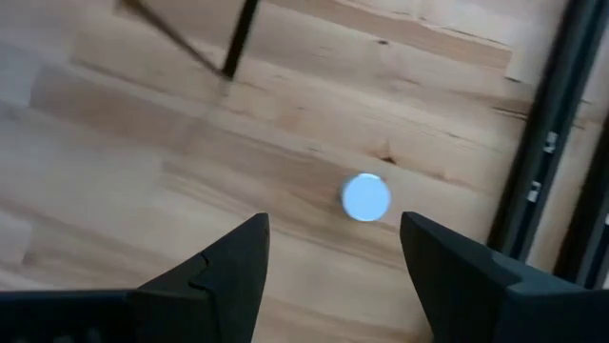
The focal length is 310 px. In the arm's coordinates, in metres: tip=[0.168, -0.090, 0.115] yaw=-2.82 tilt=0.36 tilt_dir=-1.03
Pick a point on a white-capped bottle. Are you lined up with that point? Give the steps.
White-capped bottle: pixel (366, 198)
Spot straight below the gripper: (339, 203)
Offset right in the picture ≈ 0.017 m
Offset up in the picture ≈ 0.003 m
Picture right, in the arm's axes = (cos(yaw), sin(yaw)) = (cos(-2.82), sin(-2.82)) = (-0.949, -0.316)
Picture up, in the arm's axes = (-sin(yaw), cos(yaw)) = (0.316, -0.949)
Move = offset right · picture right + offset up · picture up = 0.017 · (-0.949, -0.316) + 0.003 · (0.316, -0.949) = (-0.015, -0.008) m
Target = tip + move = (0.168, -0.090) + (-0.015, -0.008) = (0.153, -0.098) m
Length of the move = √((-0.015)² + (-0.008)²) = 0.017 m
Lined up (within 0.02 m)? 0.017 < 0.02, so yes
